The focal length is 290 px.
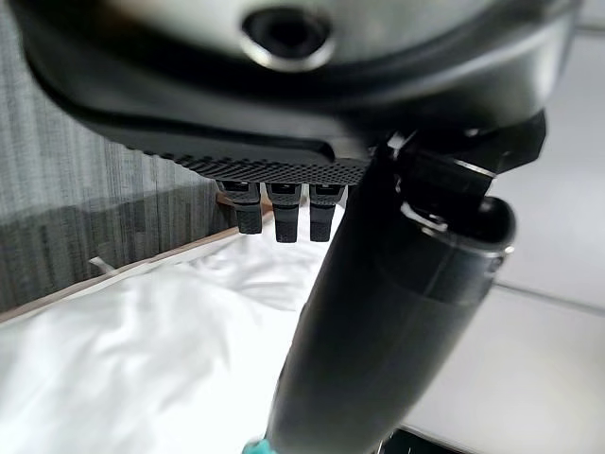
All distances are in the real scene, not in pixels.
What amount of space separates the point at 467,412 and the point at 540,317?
0.484m

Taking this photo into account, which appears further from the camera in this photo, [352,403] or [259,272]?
[259,272]

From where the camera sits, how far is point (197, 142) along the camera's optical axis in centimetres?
6.4

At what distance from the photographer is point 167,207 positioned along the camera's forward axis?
1028mm

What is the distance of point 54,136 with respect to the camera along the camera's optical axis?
26.01 inches

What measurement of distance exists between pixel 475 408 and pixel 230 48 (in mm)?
1329

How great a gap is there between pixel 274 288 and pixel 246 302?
7.6cm

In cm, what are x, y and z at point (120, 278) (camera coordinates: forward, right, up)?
(42.7, -29.1, -5.9)

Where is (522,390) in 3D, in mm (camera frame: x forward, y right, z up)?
(1036, 738, -543)

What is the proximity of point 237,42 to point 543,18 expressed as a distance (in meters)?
0.042

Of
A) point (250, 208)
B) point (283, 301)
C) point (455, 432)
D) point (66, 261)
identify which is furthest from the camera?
point (455, 432)

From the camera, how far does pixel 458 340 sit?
0.212 feet

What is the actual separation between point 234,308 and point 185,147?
411mm

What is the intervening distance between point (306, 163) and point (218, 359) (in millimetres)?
369

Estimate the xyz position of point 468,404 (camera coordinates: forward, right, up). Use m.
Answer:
(1.057, 0.555, -0.605)

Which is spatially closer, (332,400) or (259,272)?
(332,400)

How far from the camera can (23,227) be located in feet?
2.128

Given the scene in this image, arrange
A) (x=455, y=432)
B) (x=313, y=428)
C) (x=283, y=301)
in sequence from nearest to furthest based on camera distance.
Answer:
(x=313, y=428) → (x=283, y=301) → (x=455, y=432)

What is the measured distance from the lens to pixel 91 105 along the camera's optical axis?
5.2 centimetres

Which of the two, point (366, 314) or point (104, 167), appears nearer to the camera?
point (366, 314)

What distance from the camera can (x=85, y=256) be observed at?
0.802 meters

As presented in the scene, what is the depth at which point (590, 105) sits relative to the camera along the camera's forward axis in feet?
2.880

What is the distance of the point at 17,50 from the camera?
21.85 inches
